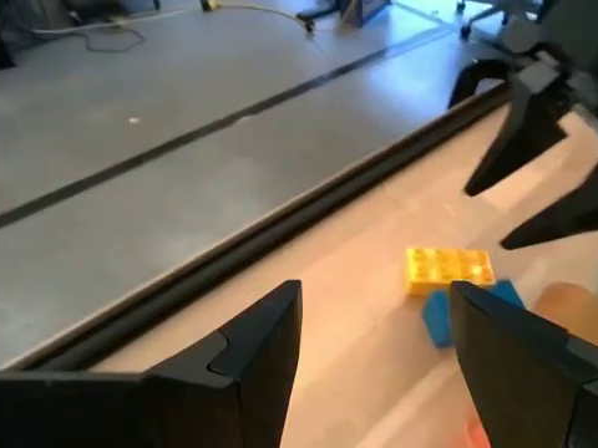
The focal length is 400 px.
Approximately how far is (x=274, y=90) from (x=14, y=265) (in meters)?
1.36

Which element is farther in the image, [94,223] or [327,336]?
[94,223]

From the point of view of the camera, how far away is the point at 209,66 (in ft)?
7.37

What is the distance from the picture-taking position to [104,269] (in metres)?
1.36

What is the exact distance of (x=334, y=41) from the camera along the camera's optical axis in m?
2.46

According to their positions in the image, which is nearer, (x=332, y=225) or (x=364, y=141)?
(x=332, y=225)

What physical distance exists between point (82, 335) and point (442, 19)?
3058 mm

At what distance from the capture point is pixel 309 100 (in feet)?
6.66

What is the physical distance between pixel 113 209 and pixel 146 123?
0.54 metres

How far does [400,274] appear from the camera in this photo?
0.32 meters

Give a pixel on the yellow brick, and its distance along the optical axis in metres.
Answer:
(450, 269), 0.292 metres

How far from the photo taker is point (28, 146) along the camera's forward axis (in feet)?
5.88

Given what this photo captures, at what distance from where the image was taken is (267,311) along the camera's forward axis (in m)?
0.08

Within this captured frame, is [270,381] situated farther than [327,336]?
No

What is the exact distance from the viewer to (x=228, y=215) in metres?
1.51

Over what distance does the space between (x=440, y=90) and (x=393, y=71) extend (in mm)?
294

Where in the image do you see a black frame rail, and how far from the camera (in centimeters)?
[335, 187], 36.0 centimeters

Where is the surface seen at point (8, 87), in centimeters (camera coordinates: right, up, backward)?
(-143.9, 67.6, -209.3)

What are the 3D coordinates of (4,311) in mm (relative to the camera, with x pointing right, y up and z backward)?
(-887, -266, -1267)
